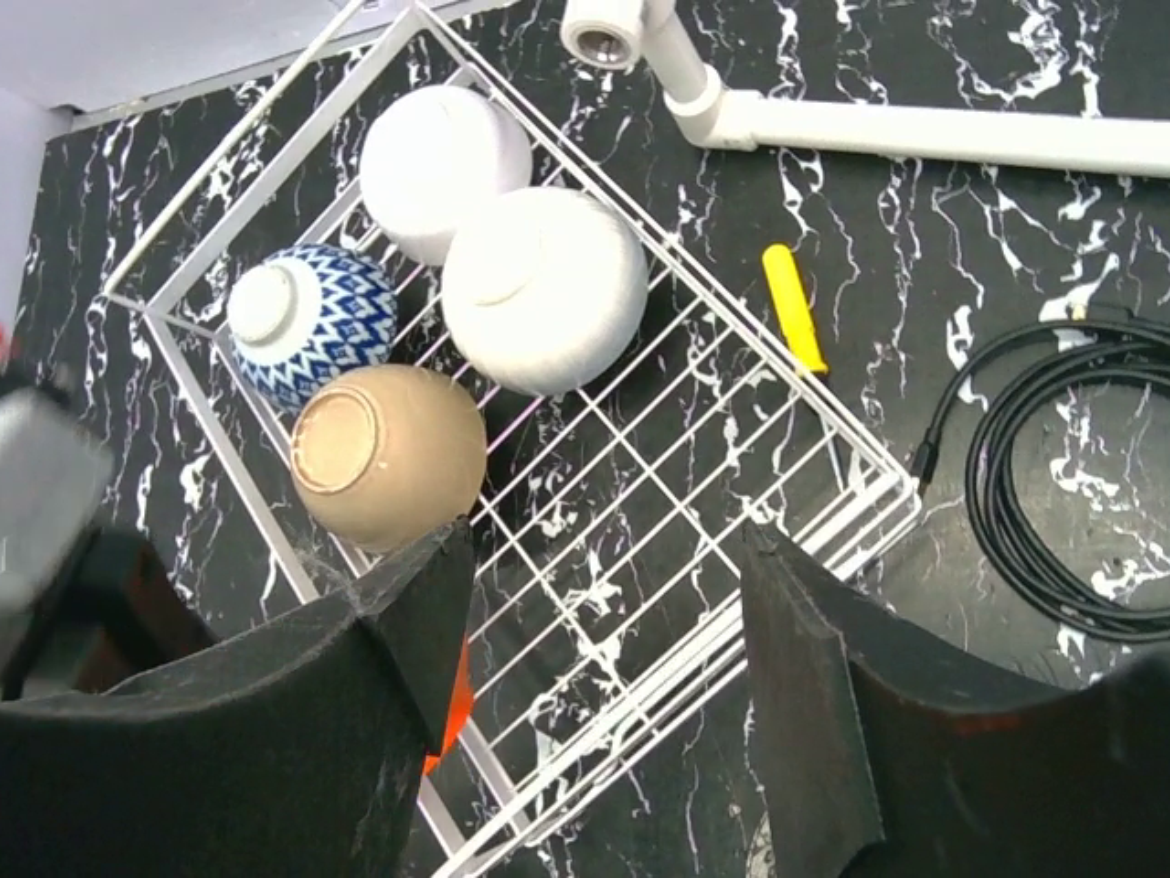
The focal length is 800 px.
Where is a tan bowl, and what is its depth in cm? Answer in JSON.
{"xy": [392, 428], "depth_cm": 42.1}
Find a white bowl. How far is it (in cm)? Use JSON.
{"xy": [445, 147], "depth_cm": 45.6}
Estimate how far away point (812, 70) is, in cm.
48.2
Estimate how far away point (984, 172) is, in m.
0.431
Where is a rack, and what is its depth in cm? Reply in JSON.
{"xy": [611, 503], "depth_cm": 47.5}
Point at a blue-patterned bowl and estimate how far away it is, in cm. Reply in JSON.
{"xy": [315, 300], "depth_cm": 47.0}
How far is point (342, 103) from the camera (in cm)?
48.1
